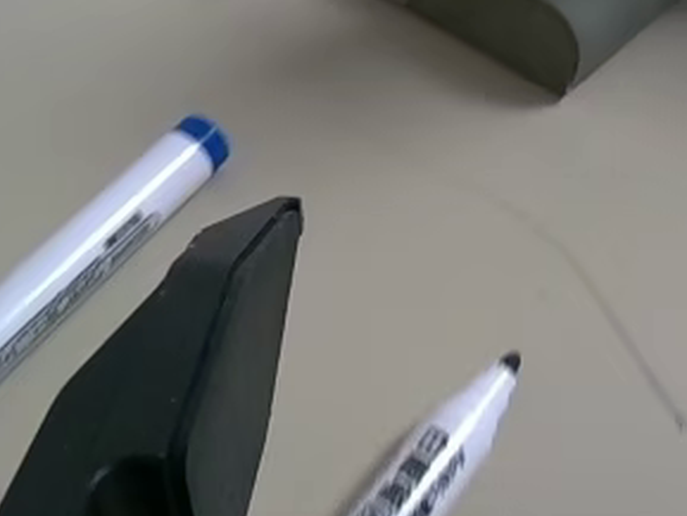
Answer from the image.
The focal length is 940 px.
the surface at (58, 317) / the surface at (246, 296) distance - 105 millimeters.
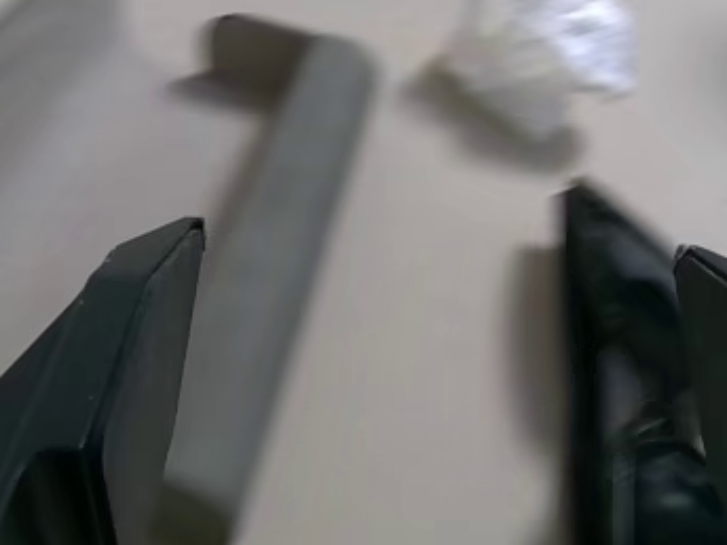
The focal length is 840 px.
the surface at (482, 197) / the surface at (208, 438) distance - 132 millimeters.
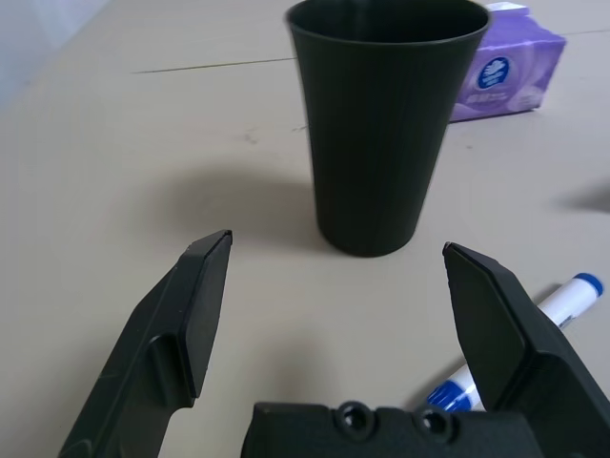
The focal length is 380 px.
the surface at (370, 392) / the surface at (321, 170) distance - 105 millimeters.
